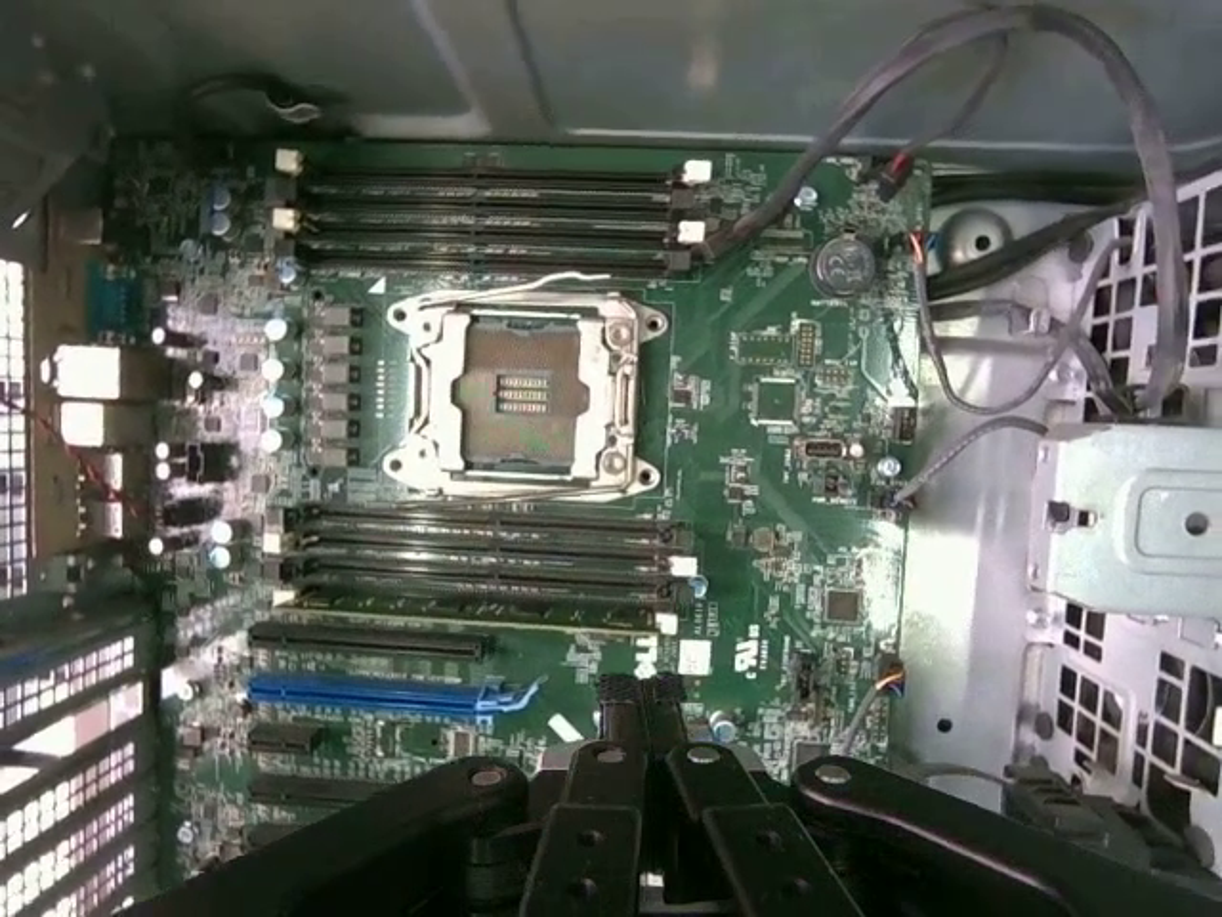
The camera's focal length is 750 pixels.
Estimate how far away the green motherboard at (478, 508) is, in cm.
27.4
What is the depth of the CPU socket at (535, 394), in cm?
27.9
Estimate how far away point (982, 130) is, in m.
0.25
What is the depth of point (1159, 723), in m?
0.23
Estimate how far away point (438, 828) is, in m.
0.09
